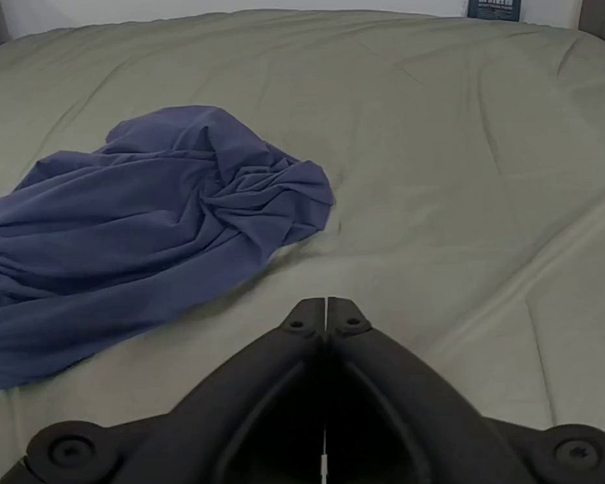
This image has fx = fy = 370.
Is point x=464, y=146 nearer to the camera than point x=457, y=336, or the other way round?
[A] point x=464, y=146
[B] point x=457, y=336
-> [B] point x=457, y=336
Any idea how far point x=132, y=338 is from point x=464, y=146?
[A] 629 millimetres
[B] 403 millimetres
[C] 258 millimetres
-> [B] 403 millimetres
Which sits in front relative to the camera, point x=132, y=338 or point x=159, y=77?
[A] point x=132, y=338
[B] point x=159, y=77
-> [A] point x=132, y=338
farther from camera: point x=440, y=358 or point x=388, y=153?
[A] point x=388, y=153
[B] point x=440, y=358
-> [A] point x=388, y=153
